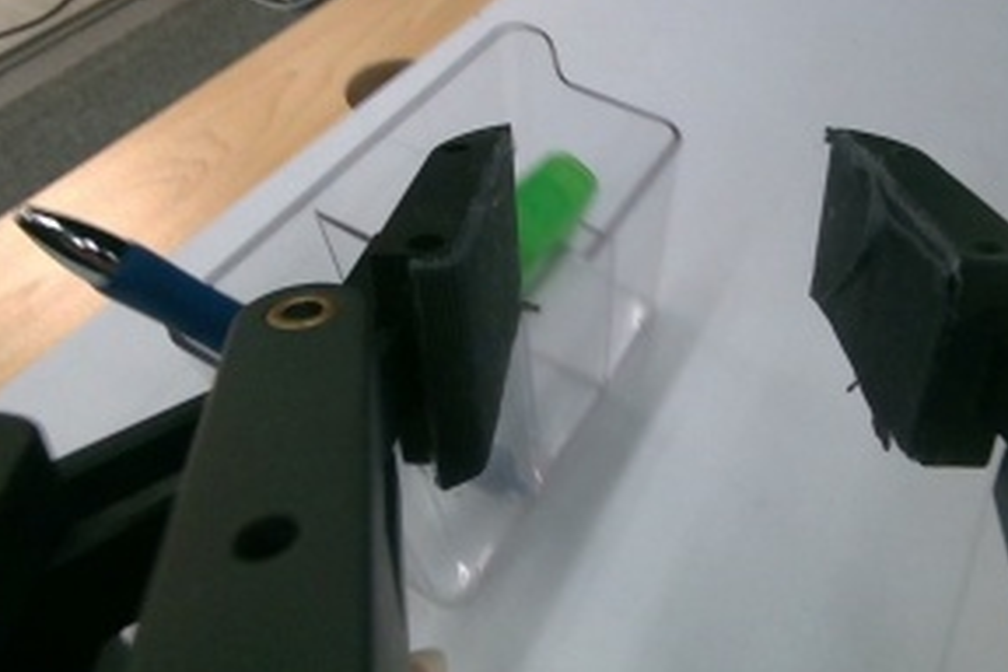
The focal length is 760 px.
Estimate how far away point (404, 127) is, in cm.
20.6
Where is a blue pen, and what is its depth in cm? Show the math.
Location: (127, 274)
Edges: (111, 298), (141, 247)
Size in pixels = sqrt((141 - 111)**2 + (298 - 247)**2) = 59 px
Actual size ~ 1.0 cm
Distance = focal length * actual size / size in pixels = 760 * 1.0 / 59 = 12.9 cm
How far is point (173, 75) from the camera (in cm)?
136.9
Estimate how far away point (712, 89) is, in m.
0.37
